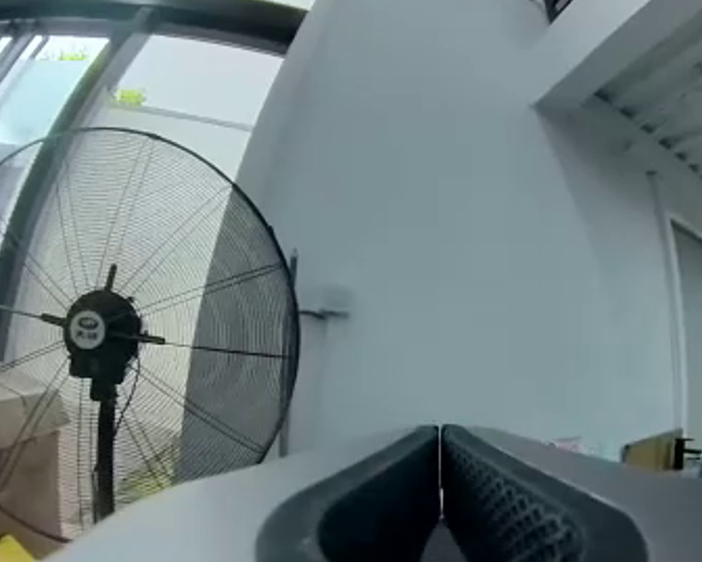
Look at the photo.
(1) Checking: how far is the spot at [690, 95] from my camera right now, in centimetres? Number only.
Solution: 106.6
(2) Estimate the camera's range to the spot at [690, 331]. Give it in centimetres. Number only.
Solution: 154.7
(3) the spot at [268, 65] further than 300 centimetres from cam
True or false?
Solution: false
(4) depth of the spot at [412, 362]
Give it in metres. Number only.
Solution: 0.984
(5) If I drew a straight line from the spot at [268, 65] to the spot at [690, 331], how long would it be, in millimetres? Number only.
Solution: 3427
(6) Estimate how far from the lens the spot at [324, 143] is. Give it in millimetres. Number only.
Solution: 1075
